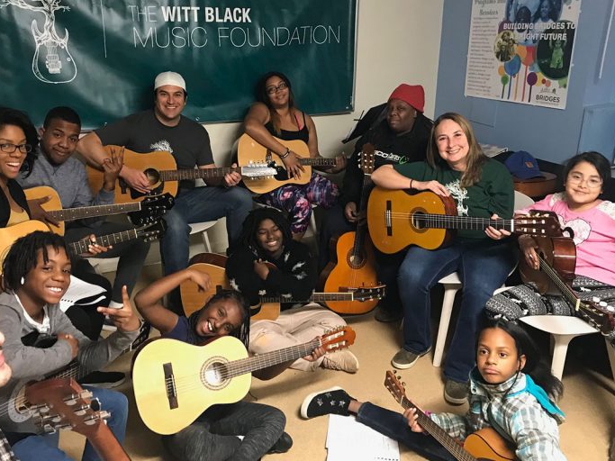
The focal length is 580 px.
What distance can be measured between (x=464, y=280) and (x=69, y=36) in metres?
2.34

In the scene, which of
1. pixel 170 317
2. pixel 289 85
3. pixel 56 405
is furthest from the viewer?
pixel 289 85

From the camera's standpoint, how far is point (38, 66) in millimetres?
2967

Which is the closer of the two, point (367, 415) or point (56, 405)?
point (56, 405)

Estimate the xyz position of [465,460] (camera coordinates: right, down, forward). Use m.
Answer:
(0.48, 0.70, 1.76)

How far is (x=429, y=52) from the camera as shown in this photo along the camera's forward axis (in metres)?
3.99

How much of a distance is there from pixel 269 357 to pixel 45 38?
6.92 feet

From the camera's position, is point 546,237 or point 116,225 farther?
point 116,225

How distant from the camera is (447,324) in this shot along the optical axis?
8.60 ft

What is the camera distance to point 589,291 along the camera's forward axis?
231cm

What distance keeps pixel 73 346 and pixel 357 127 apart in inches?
88.5

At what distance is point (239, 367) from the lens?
193 cm

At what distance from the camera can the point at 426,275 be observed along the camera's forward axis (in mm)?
2563

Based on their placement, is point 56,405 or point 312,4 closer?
point 56,405

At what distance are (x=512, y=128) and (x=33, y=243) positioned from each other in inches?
110

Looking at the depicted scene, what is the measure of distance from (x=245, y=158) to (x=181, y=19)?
33.7 inches

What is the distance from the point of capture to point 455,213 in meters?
2.55

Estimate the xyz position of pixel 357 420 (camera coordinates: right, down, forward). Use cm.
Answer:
(20, 74, 224)

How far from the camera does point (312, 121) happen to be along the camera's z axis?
11.9 feet

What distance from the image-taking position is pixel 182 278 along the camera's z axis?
2.25m

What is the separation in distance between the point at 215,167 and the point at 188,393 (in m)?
1.55

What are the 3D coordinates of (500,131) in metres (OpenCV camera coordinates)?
(1.20, -0.61, 3.60)

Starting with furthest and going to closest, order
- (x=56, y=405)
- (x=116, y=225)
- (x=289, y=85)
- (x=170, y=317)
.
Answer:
(x=289, y=85) > (x=116, y=225) > (x=170, y=317) > (x=56, y=405)
